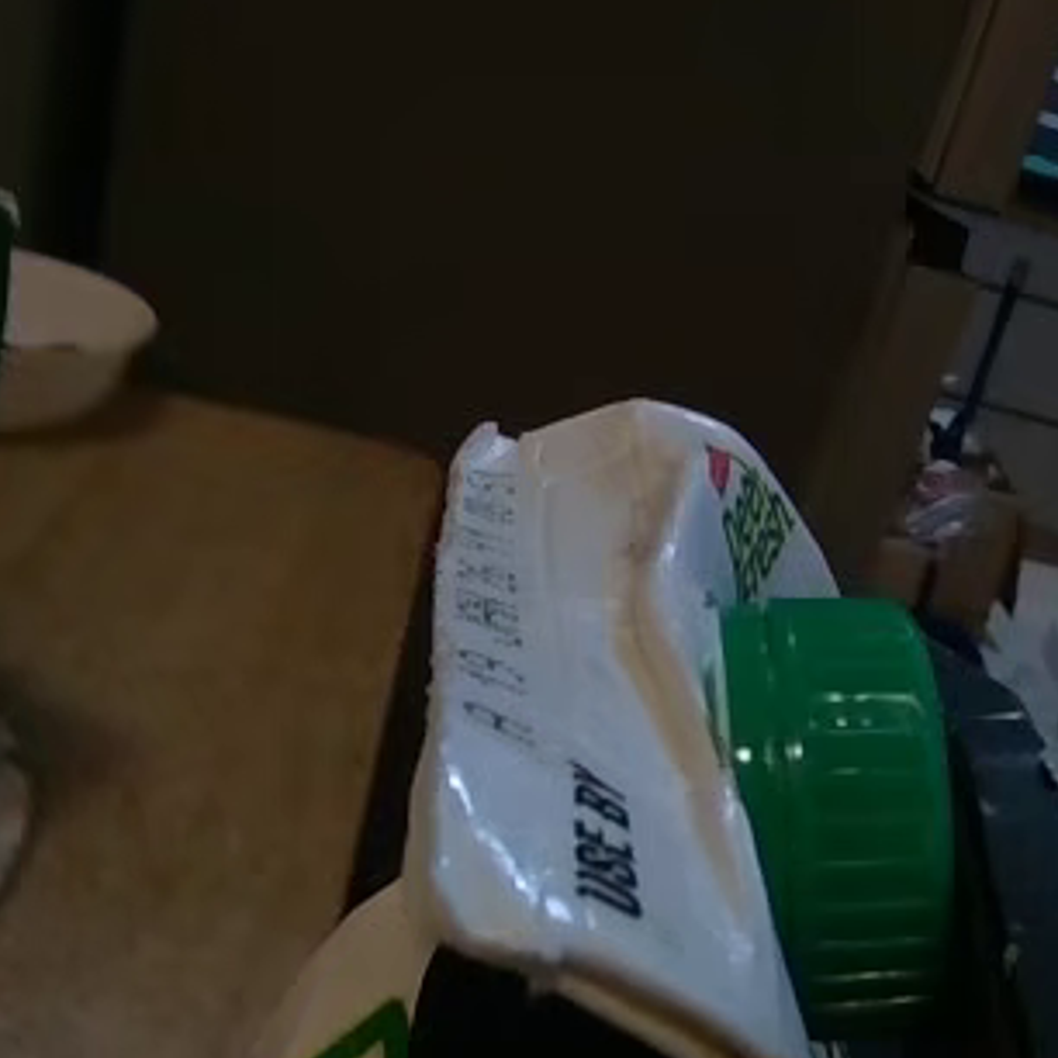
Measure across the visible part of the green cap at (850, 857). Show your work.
Real size ≈ 2.5 cm
Opposite edges: (821, 598), (870, 1034)
Size in pixels = √((870 − 821)² + (1034 − 598)²) = 439 px
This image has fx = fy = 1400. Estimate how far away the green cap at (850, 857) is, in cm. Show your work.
Depth = focal length × real size ÷ size in pixels = 1400 × 2.5 ÷ 439 = 8.0 cm
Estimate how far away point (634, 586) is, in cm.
8.3
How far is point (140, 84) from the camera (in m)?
0.840
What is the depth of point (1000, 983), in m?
0.069
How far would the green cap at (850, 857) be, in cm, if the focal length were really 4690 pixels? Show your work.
Depth = focal length × real size ÷ size in pixels = 4690 × 2.5 ÷ 439 = 26.7 cm
